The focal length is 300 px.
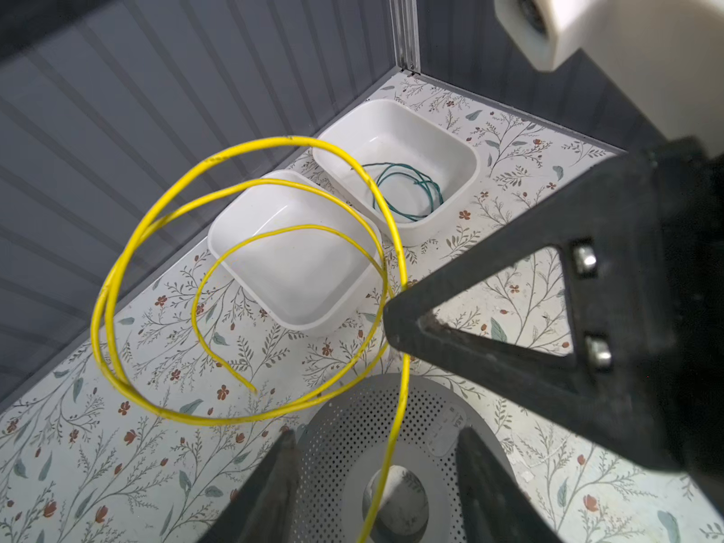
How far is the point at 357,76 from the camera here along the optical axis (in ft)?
2.070

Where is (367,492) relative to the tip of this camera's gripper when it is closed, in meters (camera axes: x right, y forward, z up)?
(0.002, 0.170, -0.128)

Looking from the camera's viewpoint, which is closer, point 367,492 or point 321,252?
point 367,492

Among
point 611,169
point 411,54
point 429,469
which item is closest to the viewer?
point 611,169

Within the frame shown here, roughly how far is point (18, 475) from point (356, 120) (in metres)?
0.653

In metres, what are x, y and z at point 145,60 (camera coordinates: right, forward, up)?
(-0.275, 0.402, 0.251)

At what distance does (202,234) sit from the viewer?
1.817 ft

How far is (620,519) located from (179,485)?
45.0 centimetres

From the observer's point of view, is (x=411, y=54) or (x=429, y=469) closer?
(x=429, y=469)

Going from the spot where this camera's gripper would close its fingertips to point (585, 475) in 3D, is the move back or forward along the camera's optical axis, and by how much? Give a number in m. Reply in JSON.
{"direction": "forward", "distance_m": 0.184}

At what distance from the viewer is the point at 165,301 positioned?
1.610ft

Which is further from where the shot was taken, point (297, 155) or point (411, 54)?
point (411, 54)

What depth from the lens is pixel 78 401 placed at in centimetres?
44.3

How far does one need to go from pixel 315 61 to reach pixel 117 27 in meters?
0.286

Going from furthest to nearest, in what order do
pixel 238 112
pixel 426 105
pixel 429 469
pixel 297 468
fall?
pixel 426 105 → pixel 238 112 → pixel 429 469 → pixel 297 468

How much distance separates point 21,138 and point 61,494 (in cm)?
39.7

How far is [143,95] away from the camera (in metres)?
0.419

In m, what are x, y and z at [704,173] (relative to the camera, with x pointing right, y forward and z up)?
(0.071, 0.060, 0.019)

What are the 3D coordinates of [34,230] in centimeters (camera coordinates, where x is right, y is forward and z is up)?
(-42.7, 41.8, 5.1)

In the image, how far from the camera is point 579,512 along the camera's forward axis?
0.875 ft

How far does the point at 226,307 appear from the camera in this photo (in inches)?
18.08

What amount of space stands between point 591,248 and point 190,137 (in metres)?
0.554

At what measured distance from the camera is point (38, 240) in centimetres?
42.6

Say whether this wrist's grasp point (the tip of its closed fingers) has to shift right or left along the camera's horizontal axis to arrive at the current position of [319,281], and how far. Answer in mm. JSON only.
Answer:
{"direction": "left", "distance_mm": 63}

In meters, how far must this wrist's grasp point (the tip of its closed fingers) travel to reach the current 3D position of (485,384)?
0.039

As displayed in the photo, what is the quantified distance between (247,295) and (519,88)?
577mm

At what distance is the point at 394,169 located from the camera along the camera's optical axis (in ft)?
1.661
